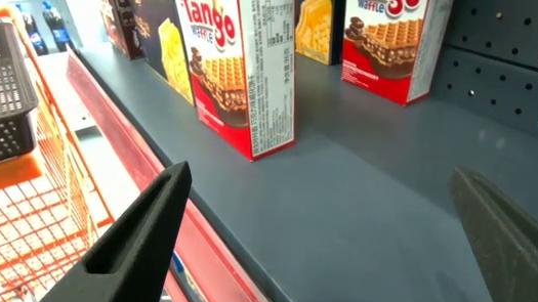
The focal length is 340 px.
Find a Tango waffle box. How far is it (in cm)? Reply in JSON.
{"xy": [394, 27], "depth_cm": 32.5}
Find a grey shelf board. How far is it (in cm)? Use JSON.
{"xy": [332, 215], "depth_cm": 23.3}
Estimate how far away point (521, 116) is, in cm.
31.0
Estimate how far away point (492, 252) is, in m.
0.096
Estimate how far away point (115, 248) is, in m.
0.084
